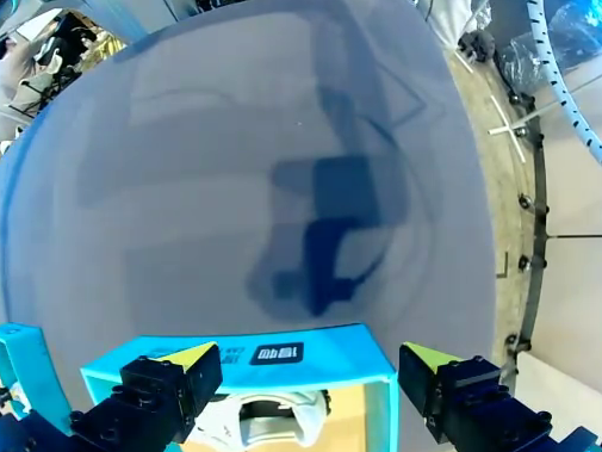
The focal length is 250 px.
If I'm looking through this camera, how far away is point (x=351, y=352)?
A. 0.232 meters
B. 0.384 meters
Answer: A.
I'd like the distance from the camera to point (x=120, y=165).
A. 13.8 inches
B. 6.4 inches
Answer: A.
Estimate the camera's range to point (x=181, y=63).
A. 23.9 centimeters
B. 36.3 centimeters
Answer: B.
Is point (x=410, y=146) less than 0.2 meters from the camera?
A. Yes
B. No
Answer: B.
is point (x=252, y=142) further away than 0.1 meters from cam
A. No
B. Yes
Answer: B.
